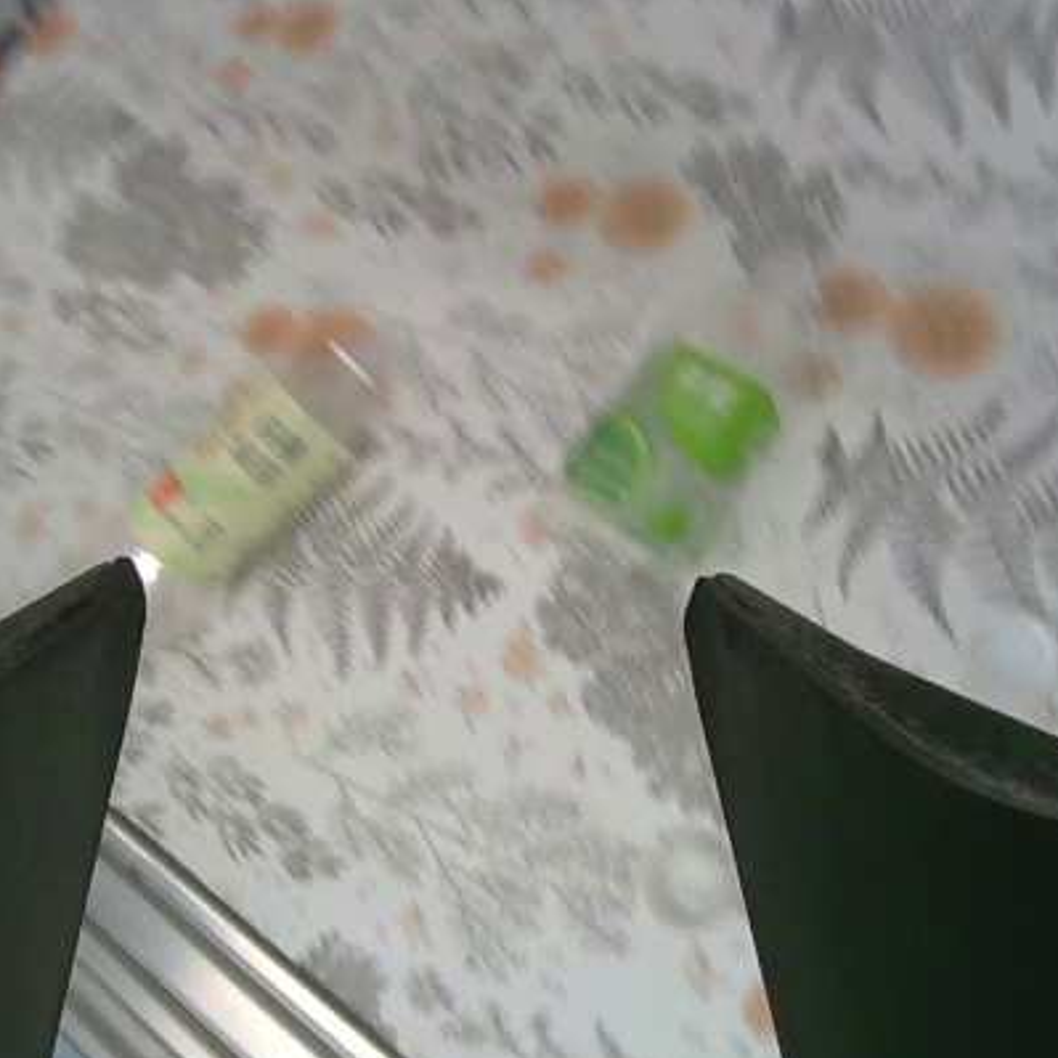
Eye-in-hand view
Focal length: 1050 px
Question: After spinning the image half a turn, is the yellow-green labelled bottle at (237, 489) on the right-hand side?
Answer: yes

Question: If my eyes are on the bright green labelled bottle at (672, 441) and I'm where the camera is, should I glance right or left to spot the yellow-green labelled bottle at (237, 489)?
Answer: left

